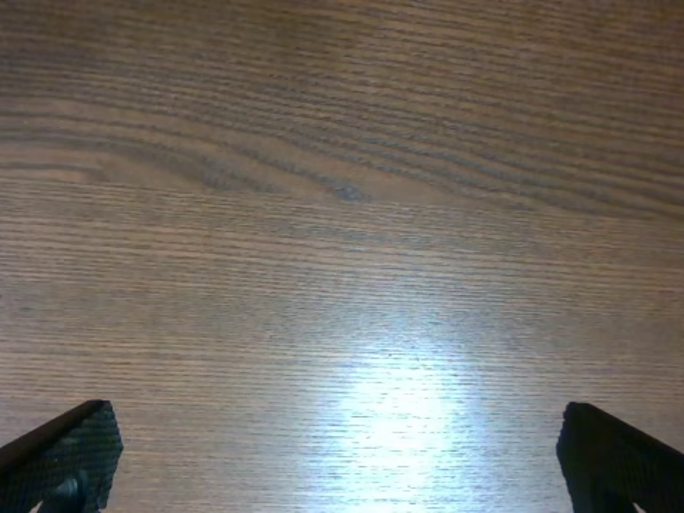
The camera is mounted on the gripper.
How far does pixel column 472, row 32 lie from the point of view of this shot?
18cm
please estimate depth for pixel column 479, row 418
23cm
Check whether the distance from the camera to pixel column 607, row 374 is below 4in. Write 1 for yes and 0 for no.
0
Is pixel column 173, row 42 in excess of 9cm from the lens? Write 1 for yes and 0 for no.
1
